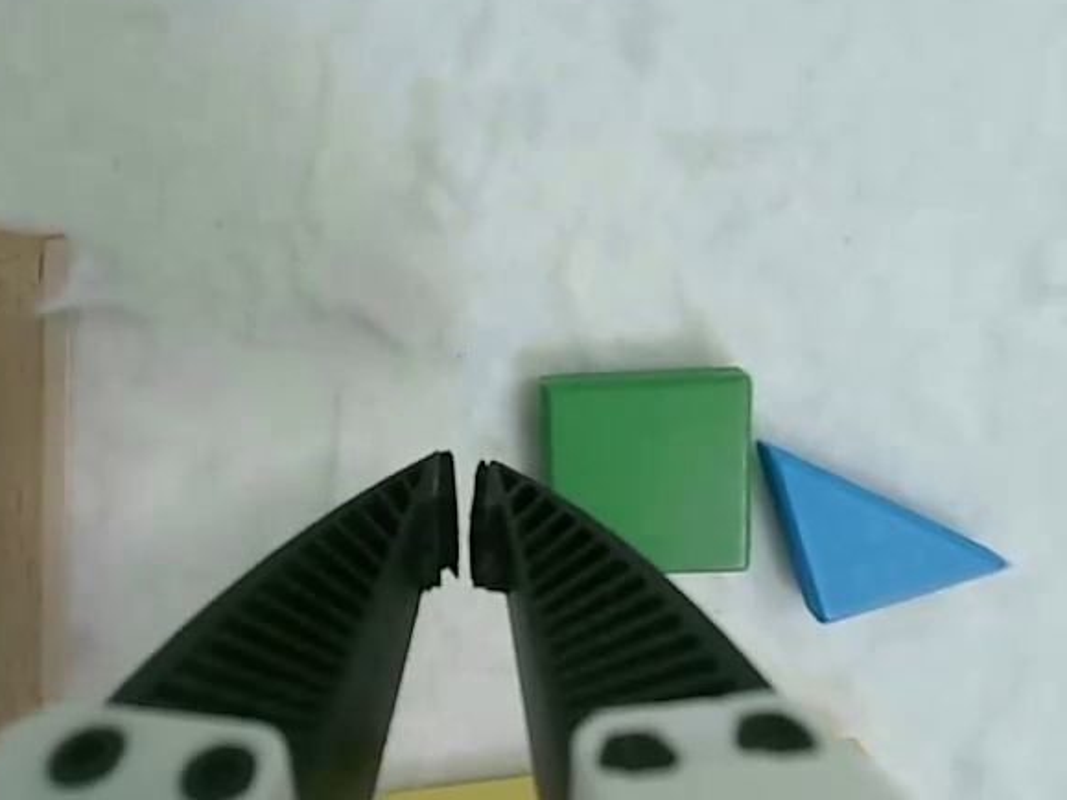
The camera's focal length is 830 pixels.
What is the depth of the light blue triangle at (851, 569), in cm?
15.1
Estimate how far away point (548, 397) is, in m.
0.14
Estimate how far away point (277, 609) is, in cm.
9.3
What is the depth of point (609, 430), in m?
0.14
